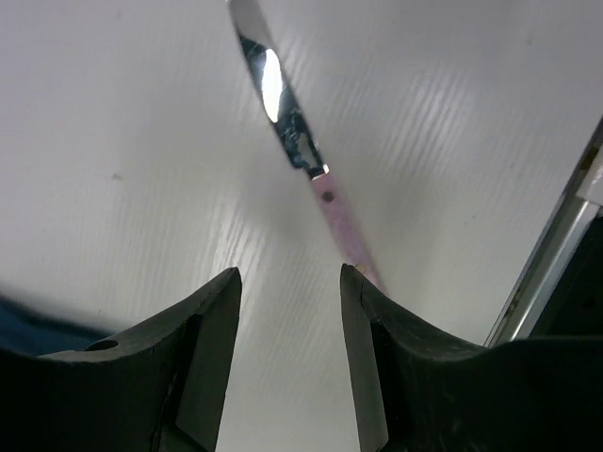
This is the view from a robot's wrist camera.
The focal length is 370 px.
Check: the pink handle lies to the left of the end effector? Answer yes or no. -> no
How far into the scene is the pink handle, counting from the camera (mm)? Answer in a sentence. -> The picture puts the pink handle at a depth of 210 mm.
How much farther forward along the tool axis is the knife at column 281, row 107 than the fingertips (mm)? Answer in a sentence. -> Looking down the gripper's axis, the fingertips are behind the knife by 95 mm.
